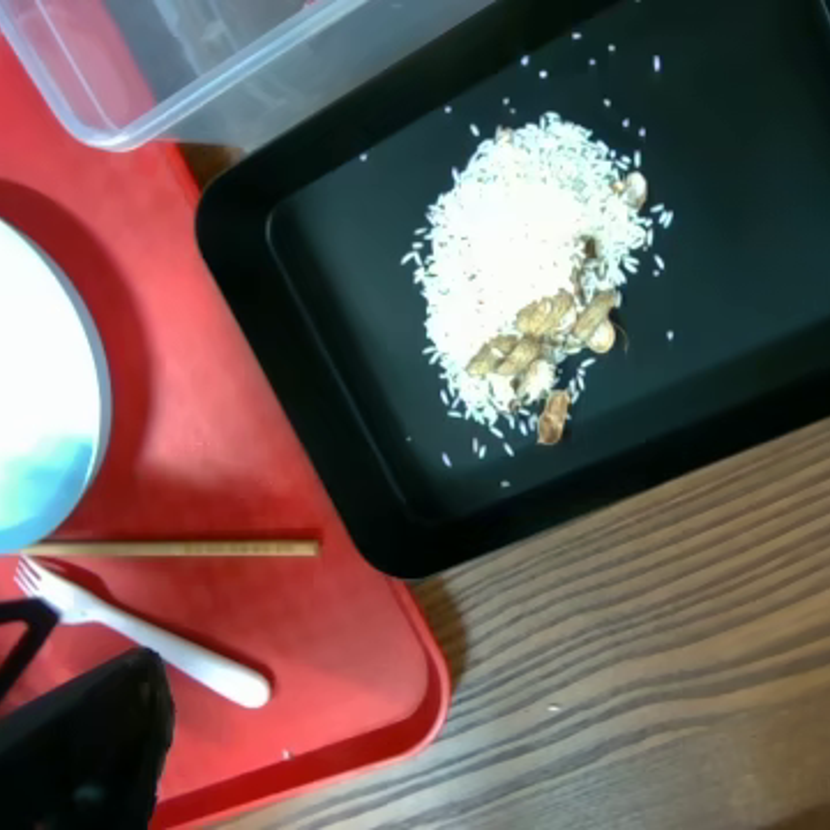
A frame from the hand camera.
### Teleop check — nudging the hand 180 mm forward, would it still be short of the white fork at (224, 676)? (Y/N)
Y

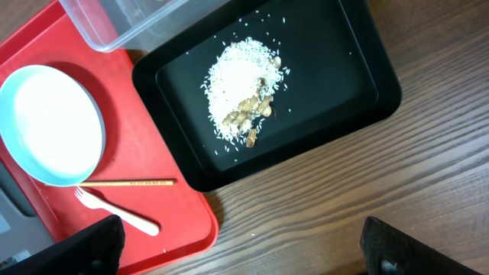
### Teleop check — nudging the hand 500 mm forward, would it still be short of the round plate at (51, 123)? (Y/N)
N

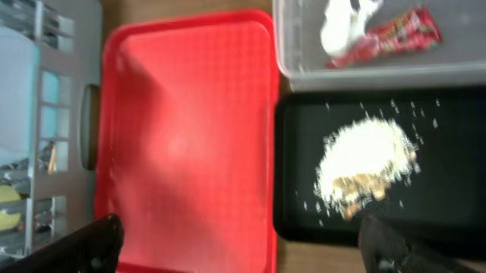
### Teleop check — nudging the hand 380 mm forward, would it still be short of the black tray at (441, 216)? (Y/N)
N

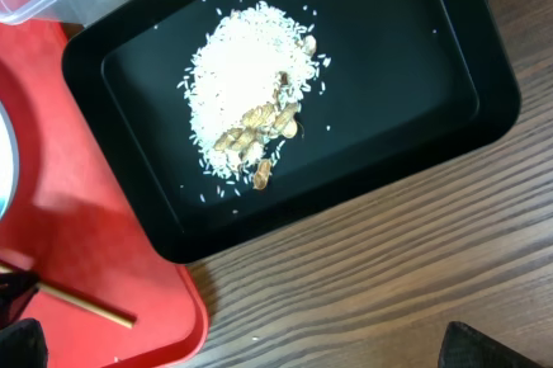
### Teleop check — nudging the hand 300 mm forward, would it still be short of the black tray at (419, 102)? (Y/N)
N

